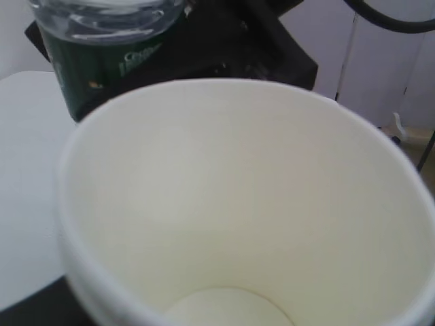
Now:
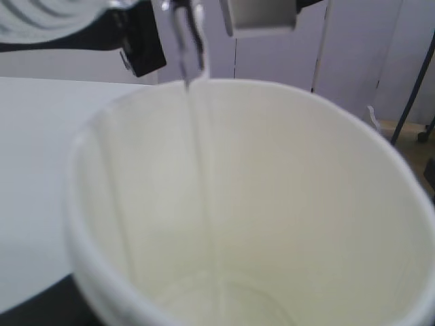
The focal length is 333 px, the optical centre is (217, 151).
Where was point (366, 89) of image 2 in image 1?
[393, 96]
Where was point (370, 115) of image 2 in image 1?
[395, 122]
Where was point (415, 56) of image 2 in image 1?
out of view
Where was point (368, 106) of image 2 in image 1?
[394, 113]
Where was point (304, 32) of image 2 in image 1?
[331, 37]
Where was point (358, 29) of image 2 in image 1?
[386, 35]
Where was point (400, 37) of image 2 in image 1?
[430, 44]
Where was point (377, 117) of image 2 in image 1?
[403, 124]
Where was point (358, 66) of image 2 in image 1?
[385, 72]
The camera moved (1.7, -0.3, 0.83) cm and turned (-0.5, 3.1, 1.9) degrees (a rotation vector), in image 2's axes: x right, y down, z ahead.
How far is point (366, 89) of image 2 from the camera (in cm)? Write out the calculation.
Match in image 1: (393, 96)
Lens distortion: small
Without the rotation = (393, 96) rotated by (0.5, -3.1, -1.9) degrees = (369, 89)
Shift in x = 369 - 366 = 3 px, too small to triangulate
Estimated depth: about 194.4 cm
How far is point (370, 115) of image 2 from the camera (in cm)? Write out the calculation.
Match in image 1: (395, 122)
Lens distortion: small
Without the rotation = (395, 122) rotated by (0.5, -3.1, -1.9) degrees = (372, 114)
Shift in x = 372 - 370 = 2 px, too small to triangulate
Estimated depth: about 202.9 cm
